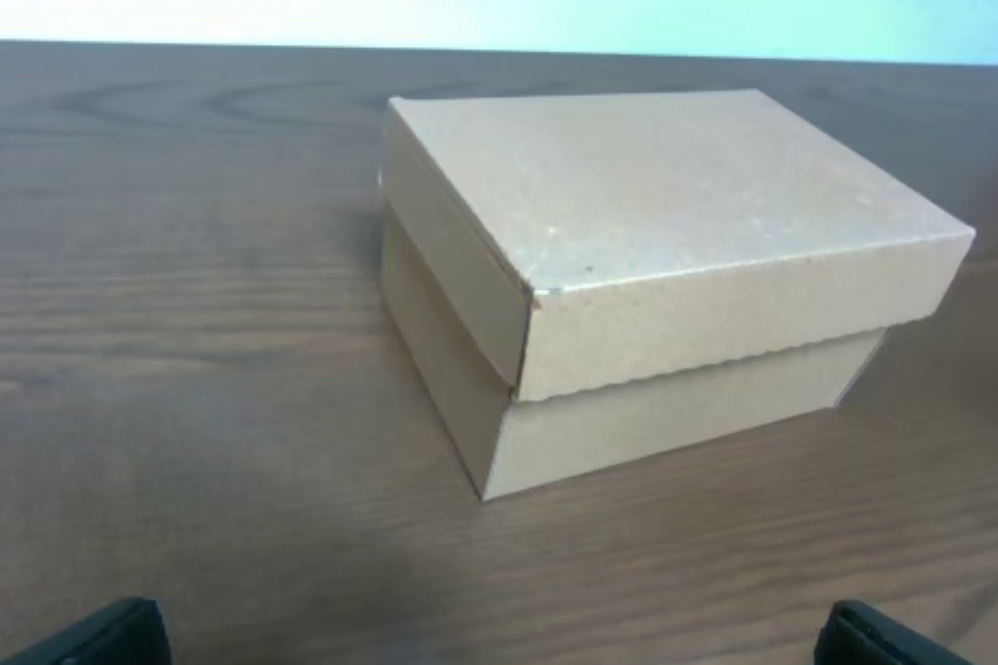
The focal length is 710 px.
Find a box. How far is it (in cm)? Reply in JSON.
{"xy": [661, 261], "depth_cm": 21.9}
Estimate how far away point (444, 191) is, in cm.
24.3
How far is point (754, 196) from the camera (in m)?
0.263
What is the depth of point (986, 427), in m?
0.353
